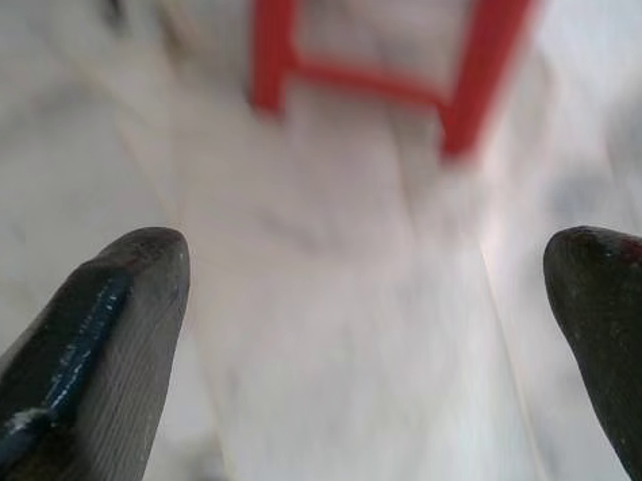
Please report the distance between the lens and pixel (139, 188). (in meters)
0.820 meters.
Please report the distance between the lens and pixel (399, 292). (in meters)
0.773 meters.
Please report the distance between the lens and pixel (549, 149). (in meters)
0.854 meters.
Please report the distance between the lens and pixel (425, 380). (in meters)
0.724 meters.
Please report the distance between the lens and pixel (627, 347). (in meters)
0.081 meters.
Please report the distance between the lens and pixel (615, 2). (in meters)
0.927 meters.
